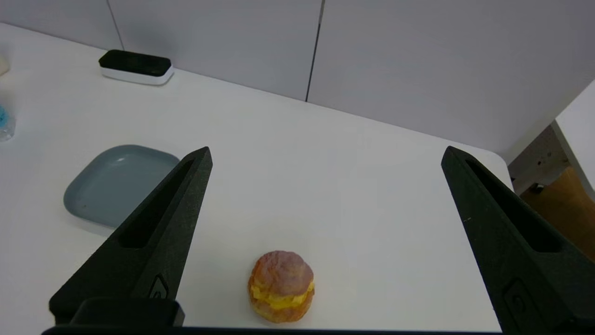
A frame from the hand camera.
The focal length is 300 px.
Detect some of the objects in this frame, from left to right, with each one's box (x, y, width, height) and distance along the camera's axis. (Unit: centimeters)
- clear plastic bottle: [0, 106, 15, 35]; 45.3 cm
- gray plate: [64, 145, 115, 83]; 41.8 cm

